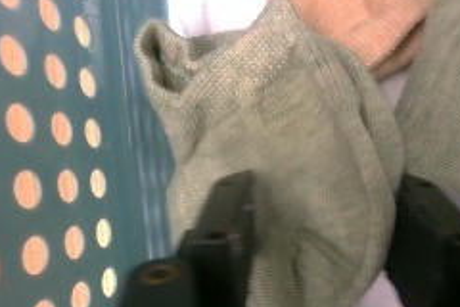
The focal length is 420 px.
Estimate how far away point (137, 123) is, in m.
0.142
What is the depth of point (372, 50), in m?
0.110
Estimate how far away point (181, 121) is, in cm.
10.4
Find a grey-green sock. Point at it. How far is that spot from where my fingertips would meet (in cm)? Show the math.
Where the fingertips would meet: pixel (311, 219), depth: about 11.2 cm
Grey-green sock: pixel (263, 112), depth: about 9.8 cm
Forward = object depth - fingertip depth = 9.8 - 11.2 = -1.4 cm
Right of the fingertips: about -1.2 cm
Down from the fingertips: about -2.6 cm
Straight-line distance = sqrt(forward^2 + right^2 + down^2) = sqrt((-1.4)^2 + (-1.2)^2 + (-2.6)^2) = 3.2 cm
